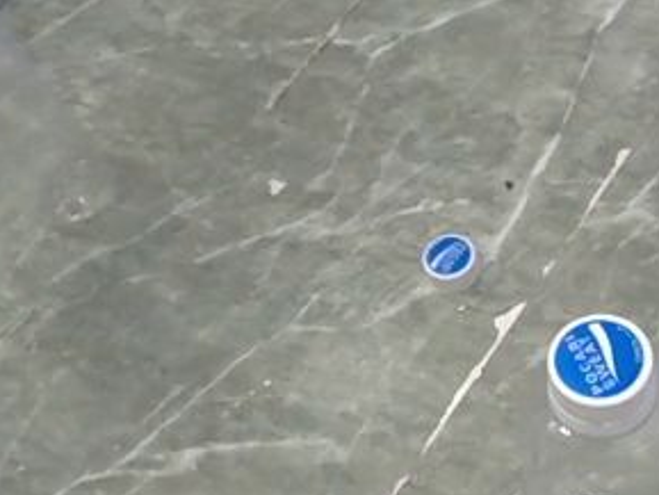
**Question:** Would pulling the white cap at <600, 391> to the left bring it closer to the centre of the photo?
A) yes
B) no
**Answer:** A) yes

**Question:** Which side of the white cap at <600, 391> would you tap to send it away from the middle of the picture, right or left?
A) left
B) right
**Answer:** A) left

